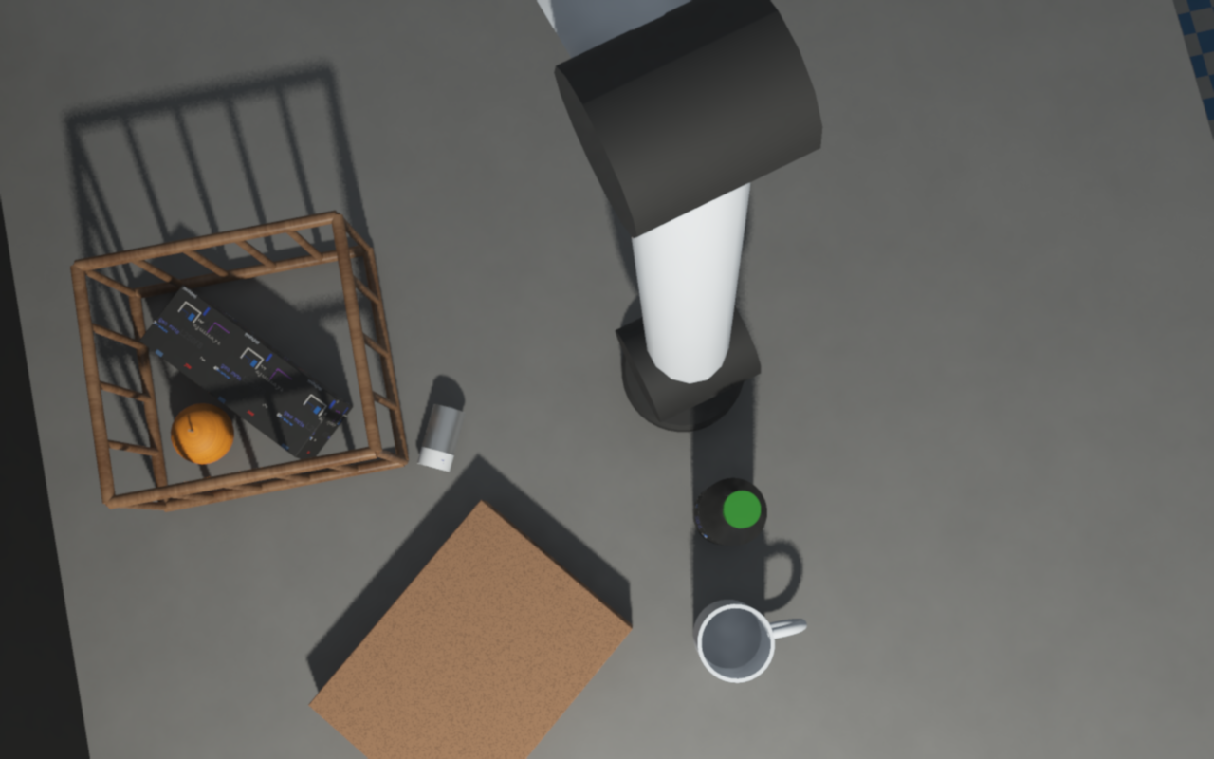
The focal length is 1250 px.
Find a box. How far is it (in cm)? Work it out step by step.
Location: (246, 374)
Edge pixels: (162, 311), (330, 436)
Size in pixels = √((330 - 162)² + (436 - 311)²) = 209 px
Physical size ≈ 20.2 cm
Depth = focal length · physical size / size in pixels = 1250 · 20.2 / 209 = 120.8 cm
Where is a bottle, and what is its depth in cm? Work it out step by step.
Location: (730, 512)
Edge pixels: (729, 478), (729, 545)
Size in pixels = 545 - 478 = 67 px
Physical size ≈ 5.8 cm
Depth = focal length · physical size / size in pixels = 1250 · 5.8 / 67 = 108.2 cm
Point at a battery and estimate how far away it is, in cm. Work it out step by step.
Location: (441, 437)
Edge pixels: (433, 467), (450, 407)
Size in pixels = √((450 - 433)² + (467 - 407)²) = 62 px
Physical size ≈ 6.0 cm
Depth = focal length · physical size / size in pixels = 1250 · 6.0 / 62 = 121.0 cm
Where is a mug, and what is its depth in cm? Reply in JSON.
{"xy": [738, 639], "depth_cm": 122.5}
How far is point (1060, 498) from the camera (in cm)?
123.9
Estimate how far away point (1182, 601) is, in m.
1.224
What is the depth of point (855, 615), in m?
1.229
